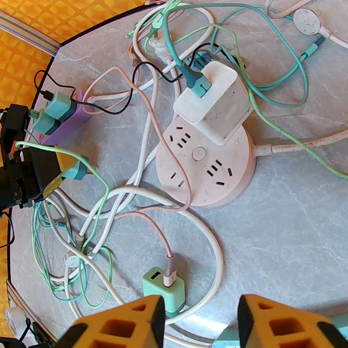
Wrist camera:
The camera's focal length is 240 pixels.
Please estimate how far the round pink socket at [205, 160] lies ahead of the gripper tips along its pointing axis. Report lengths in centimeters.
About 15.1 centimeters.
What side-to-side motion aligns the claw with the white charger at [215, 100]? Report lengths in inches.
Right by 0.5 inches.
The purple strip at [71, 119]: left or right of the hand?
Left.
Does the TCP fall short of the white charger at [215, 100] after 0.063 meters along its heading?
Yes.
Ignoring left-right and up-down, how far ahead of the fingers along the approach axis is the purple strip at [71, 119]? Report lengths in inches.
About 11.9 inches.
